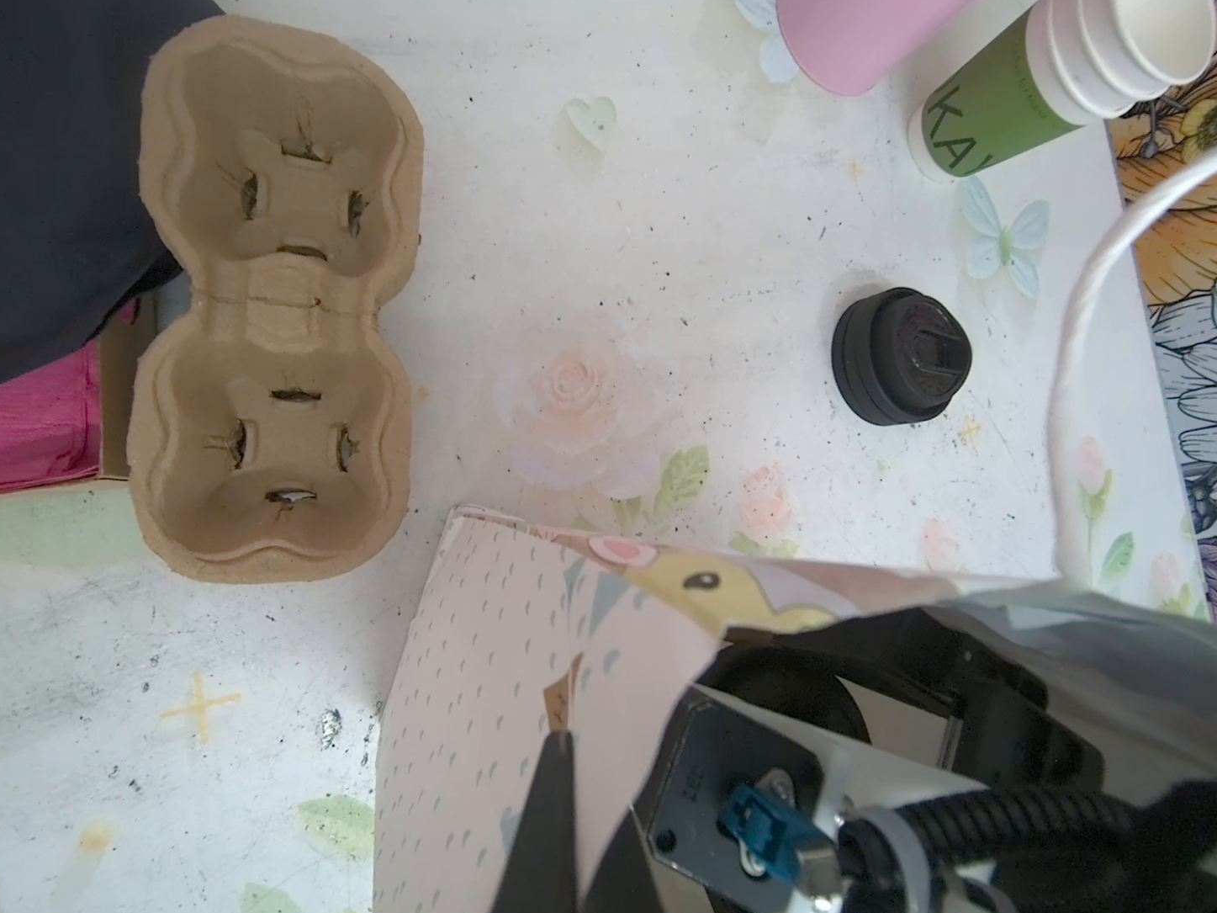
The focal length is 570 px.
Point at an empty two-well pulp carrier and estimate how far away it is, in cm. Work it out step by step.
Location: (275, 298)
Edges: (263, 582), (285, 26)
Span in pixels = sqrt((285 - 263)^2 + (582 - 26)^2) = 556 px
Physical span ≈ 21.6 cm
Distance = focal length * physical span / span in pixels = 570 * 21.6 / 556 = 22.1 cm
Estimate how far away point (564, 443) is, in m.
0.34
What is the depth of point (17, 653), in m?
0.25
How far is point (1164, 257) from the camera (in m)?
0.57
